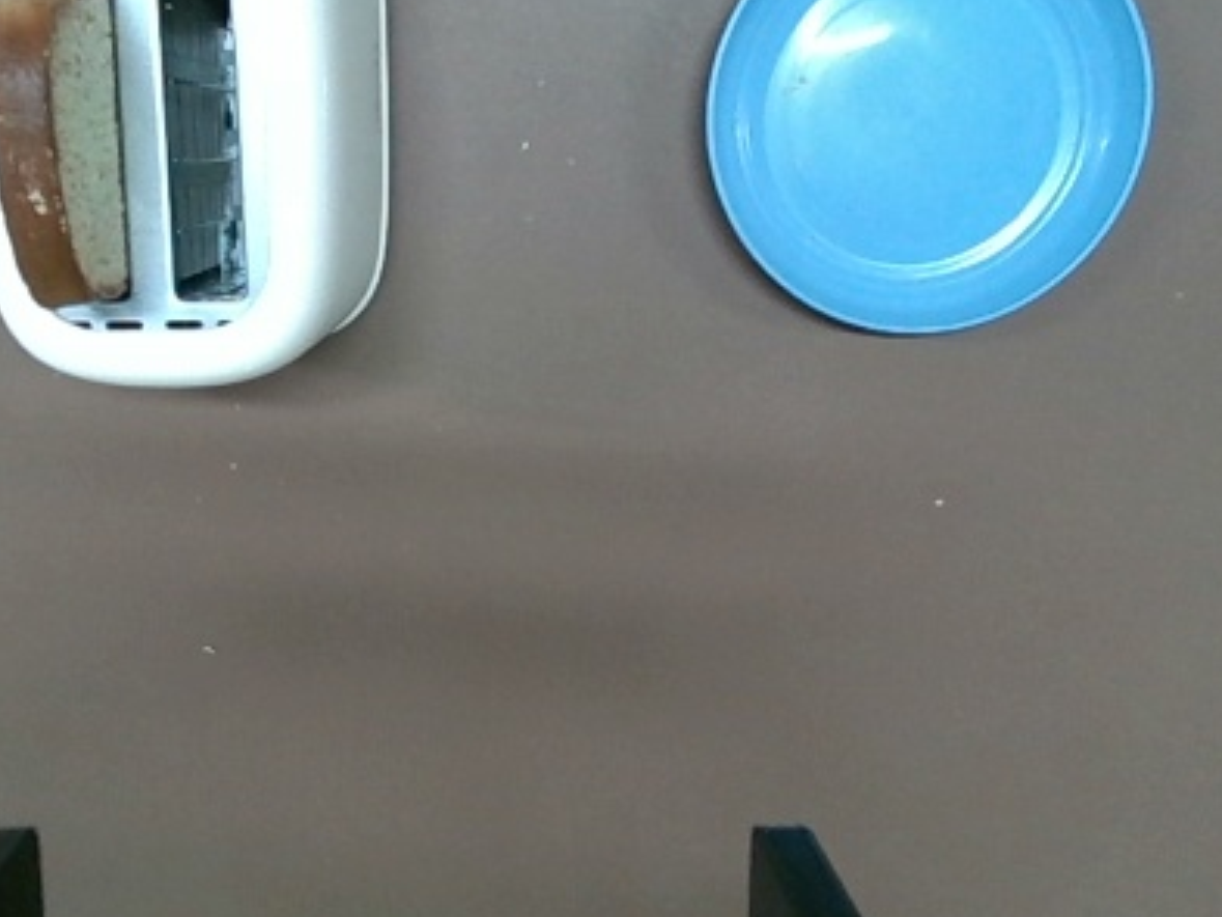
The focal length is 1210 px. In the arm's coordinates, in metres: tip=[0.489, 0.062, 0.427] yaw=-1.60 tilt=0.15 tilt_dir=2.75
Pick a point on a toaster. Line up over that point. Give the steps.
Toaster: at (172, 76)
Spot straight below the gripper: (504, 322)
Error right in the picture: about -0.113 m
Error up in the picture: about 0.114 m
Picture right, in the arm's axes = (cos(yaw), sin(yaw)) = (cos(-1.60), sin(-1.60)) = (-0.029, -1.000)
Picture up, in the arm's axes = (-sin(yaw), cos(yaw)) = (1.000, -0.029)
Move = error right * picture right + error up * picture up = -0.113 * (-0.029, -1.000) + 0.114 * (1.000, -0.029) = (0.117, 0.110) m
Goal = tip + move = (0.489, 0.062) + (0.117, 0.110) = (0.606, 0.172) m
Length of the move = sqrt(0.117^2 + 0.110^2) = 0.161 m
Already lined up (within 0.02 m)? 0.161 >= 0.02, so no
